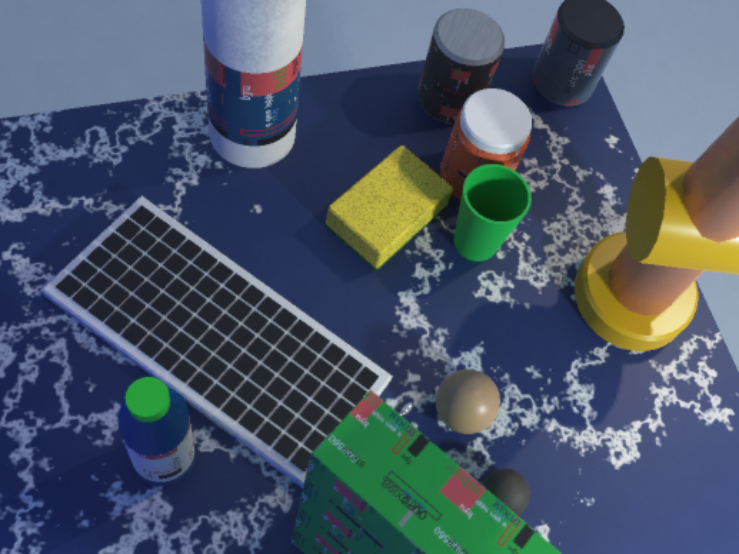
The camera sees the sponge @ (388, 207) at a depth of 0.928 m.
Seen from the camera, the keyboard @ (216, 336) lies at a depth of 0.874 m.
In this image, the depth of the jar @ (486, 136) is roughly 0.892 m.
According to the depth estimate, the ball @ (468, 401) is 0.830 m from the camera.
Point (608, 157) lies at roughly 1.036 m from the camera.
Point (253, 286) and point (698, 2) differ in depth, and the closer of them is point (253, 286).
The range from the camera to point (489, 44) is 0.943 m.
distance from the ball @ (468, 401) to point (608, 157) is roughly 0.366 m
